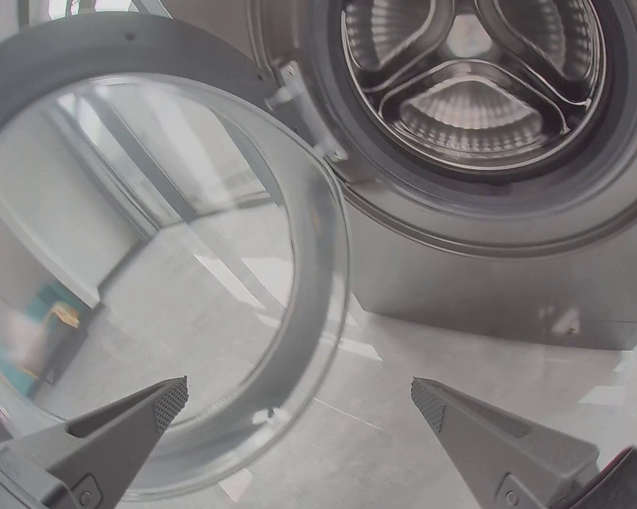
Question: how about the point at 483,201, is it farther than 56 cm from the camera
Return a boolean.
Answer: False

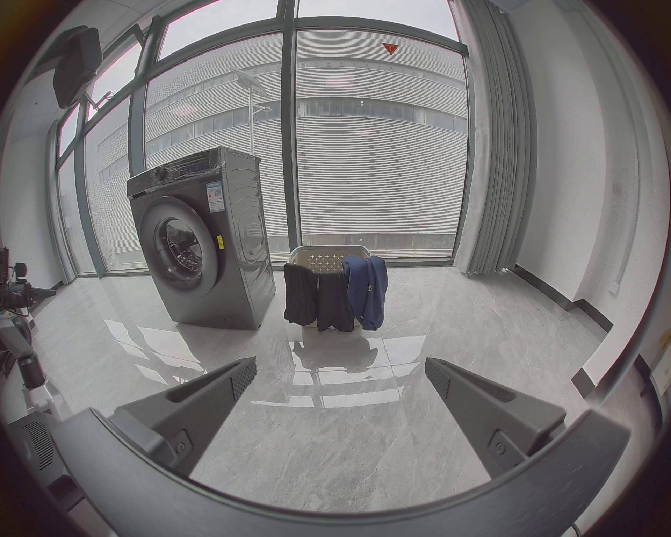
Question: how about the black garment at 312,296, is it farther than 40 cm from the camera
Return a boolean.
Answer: True

